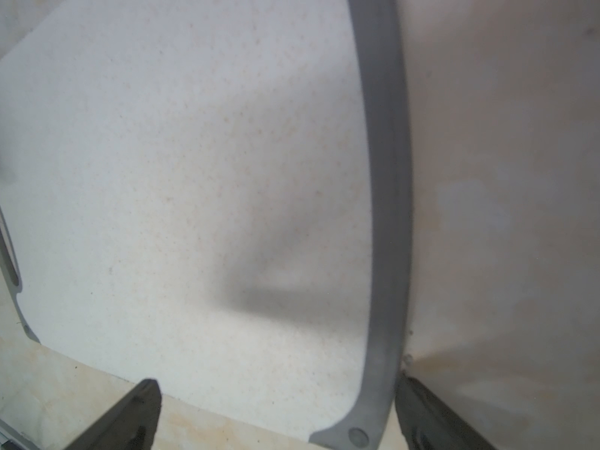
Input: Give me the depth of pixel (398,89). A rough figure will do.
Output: approximately 0.08 m
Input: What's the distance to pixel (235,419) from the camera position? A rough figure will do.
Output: approximately 0.13 m
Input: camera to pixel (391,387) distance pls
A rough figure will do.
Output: approximately 0.09 m
